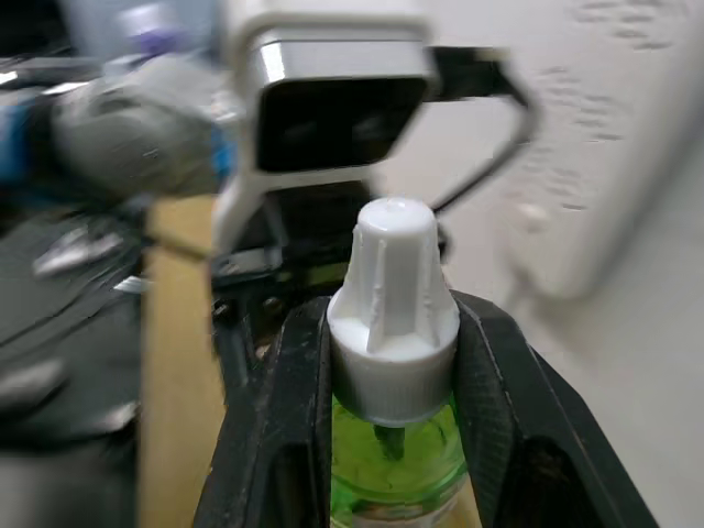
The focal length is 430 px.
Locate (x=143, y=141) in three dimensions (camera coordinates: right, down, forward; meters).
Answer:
(-0.107, -0.062, 0.218)

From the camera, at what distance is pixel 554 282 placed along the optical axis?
287mm

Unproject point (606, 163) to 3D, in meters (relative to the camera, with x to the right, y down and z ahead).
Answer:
(0.137, -0.053, 0.230)

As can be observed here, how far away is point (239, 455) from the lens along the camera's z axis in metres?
0.058

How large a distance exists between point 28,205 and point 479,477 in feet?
0.929

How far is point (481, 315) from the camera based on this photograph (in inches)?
3.09

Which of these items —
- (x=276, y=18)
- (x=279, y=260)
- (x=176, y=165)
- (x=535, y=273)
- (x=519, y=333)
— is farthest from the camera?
(x=535, y=273)

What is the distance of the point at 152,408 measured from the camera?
0.410 m

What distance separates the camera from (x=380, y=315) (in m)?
0.076

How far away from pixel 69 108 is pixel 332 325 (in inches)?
8.55

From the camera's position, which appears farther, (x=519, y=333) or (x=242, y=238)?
(x=242, y=238)

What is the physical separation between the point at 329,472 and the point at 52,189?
0.249 metres

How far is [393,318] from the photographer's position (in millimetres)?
77

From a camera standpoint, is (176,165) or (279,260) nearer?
(279,260)

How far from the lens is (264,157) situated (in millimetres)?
121

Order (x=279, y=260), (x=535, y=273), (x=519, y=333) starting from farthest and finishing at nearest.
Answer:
(x=535, y=273) > (x=279, y=260) > (x=519, y=333)

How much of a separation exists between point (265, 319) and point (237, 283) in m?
0.015

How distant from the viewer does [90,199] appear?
0.244 metres

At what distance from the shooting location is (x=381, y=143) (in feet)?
0.433

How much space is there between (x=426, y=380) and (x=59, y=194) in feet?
0.813

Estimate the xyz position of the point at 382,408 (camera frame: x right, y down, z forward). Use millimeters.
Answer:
(5, 27, 81)

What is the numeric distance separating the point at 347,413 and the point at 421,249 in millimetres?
38

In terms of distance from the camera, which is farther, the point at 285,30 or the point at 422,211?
the point at 285,30
